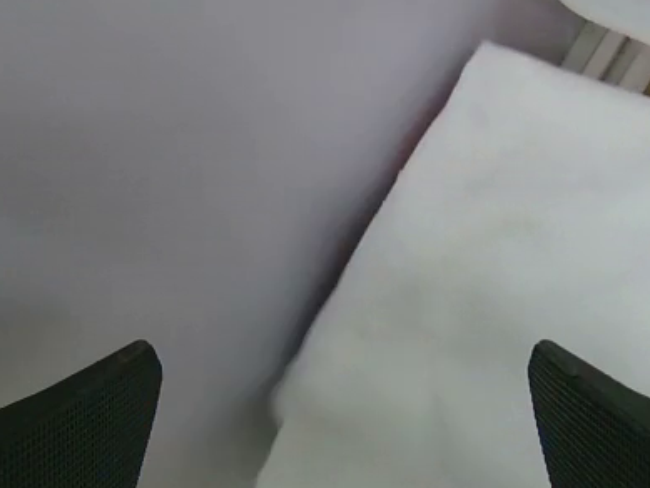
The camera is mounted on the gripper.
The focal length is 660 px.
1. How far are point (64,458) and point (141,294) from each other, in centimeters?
6.9 centimeters
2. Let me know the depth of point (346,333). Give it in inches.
Around 9.3 inches.
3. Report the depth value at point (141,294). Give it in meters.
Depth: 0.170 meters.
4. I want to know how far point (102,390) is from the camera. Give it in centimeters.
Close to 12.0 centimeters.
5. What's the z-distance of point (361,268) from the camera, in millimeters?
It's about 234 millimeters away.
